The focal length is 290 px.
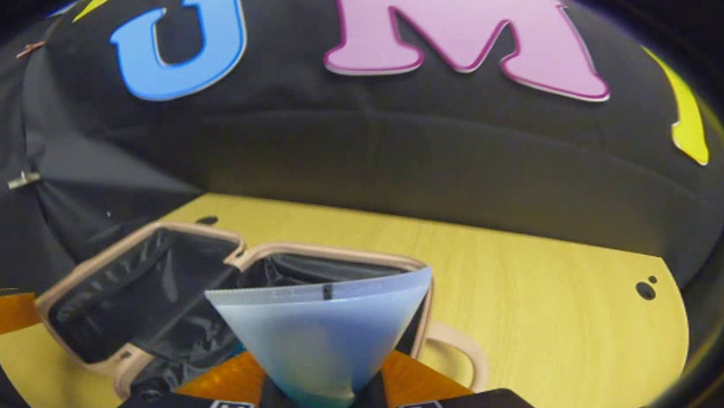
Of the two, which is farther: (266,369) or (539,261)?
(539,261)

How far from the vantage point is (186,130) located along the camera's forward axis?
0.418 meters

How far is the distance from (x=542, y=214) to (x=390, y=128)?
28.6cm

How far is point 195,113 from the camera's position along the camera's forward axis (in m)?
0.391

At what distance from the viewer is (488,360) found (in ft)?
0.756

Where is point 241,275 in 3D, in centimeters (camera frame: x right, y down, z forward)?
(-13.5, 8.9, 28.5)

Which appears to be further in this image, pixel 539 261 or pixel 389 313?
pixel 539 261

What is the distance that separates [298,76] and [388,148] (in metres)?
0.164

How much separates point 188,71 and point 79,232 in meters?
0.570

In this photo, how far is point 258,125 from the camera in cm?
39.4

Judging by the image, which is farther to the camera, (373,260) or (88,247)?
(88,247)

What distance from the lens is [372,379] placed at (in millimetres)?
94

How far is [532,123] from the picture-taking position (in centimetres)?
30.5

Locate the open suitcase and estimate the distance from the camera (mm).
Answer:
(123,302), 218 mm

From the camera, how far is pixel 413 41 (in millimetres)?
277

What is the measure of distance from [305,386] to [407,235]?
1.235 ft

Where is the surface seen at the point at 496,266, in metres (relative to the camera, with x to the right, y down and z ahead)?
(0.203, 0.096, 0.374)

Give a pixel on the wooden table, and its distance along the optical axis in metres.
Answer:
(548, 311), 0.287 metres

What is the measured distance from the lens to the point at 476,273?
0.362 metres

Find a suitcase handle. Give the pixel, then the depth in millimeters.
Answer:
(477, 359), 183 millimeters
